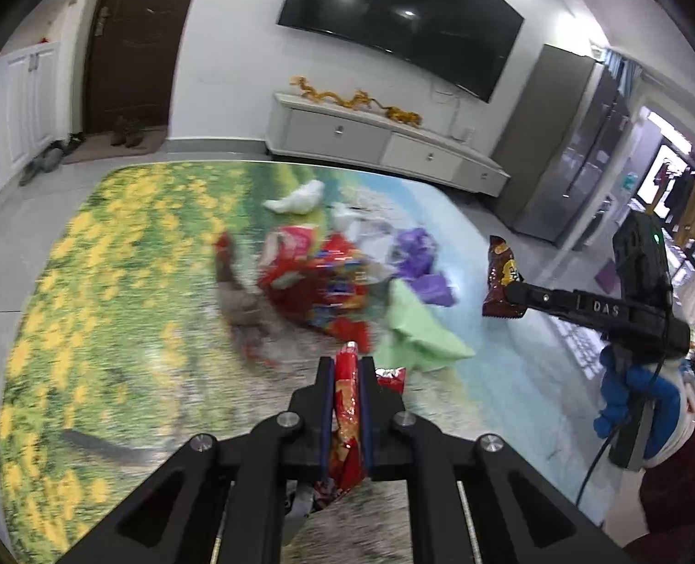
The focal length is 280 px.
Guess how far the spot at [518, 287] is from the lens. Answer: 199 mm
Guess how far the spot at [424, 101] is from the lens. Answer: 1541 mm
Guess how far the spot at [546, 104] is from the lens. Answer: 1424 mm
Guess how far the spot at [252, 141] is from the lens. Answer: 1416 mm
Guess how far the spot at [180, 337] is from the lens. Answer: 172 mm
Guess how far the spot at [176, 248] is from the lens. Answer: 229 mm
